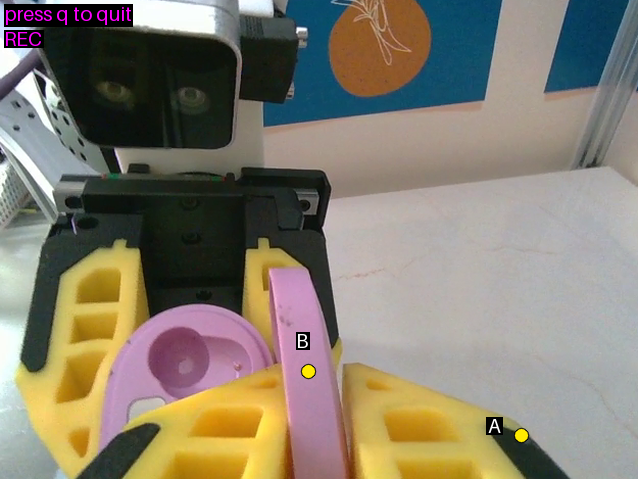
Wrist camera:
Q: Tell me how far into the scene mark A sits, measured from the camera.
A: Roughly 6 centimeters.
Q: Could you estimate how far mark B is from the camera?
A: I'd estimate 7 centimeters.
